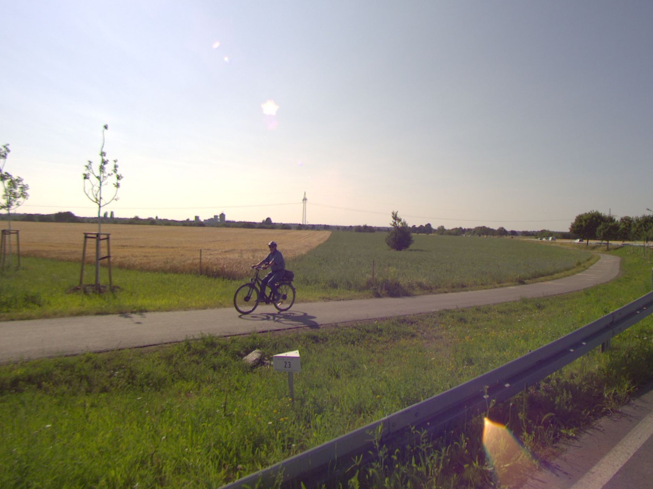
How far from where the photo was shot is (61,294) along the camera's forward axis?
13.2 metres

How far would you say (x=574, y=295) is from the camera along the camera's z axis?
19.0m

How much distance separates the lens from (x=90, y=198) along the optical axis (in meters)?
14.2

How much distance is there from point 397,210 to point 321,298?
2476 inches

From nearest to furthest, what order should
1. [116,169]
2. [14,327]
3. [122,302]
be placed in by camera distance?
[14,327]
[122,302]
[116,169]

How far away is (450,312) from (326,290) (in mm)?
5326

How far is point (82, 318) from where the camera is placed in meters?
9.45

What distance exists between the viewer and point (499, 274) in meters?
25.7

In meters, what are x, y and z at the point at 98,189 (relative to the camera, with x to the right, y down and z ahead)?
(-7.04, -1.66, 14.07)

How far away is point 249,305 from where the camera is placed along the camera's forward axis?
1228 cm

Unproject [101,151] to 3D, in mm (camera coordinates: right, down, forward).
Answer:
(-7272, -2920, 14681)

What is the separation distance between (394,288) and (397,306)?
146 inches

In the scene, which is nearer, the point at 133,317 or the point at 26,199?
the point at 133,317

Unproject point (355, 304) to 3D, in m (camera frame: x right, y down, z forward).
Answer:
(0.88, 1.72, 13.15)

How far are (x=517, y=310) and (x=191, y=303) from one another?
9.86 meters

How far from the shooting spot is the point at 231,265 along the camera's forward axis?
20.1 m

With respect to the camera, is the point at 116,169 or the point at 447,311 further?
the point at 116,169

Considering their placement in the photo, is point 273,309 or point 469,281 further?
point 469,281

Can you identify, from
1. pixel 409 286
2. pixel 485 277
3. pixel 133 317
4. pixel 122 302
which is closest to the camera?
pixel 133 317

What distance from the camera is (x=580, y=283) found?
1025 inches

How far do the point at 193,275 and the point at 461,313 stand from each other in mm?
11777

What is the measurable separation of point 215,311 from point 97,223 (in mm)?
5844

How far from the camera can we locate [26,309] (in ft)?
33.0
